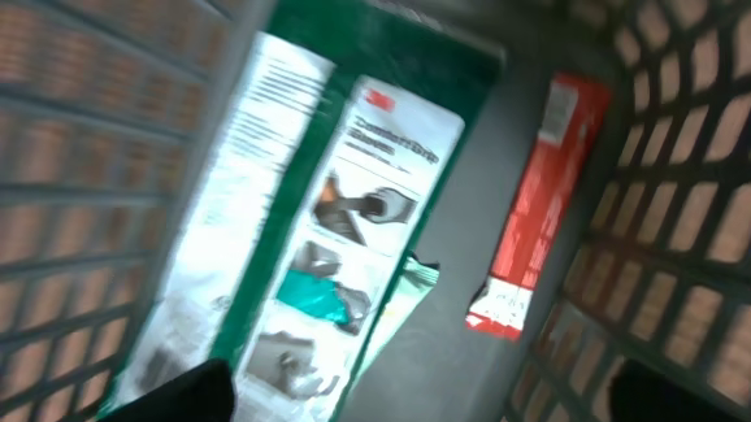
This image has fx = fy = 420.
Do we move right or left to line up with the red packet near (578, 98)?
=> Right.
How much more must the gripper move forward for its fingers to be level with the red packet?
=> 17.5 cm.
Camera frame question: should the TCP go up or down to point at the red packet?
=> Up.
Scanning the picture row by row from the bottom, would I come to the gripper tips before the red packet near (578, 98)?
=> Yes.
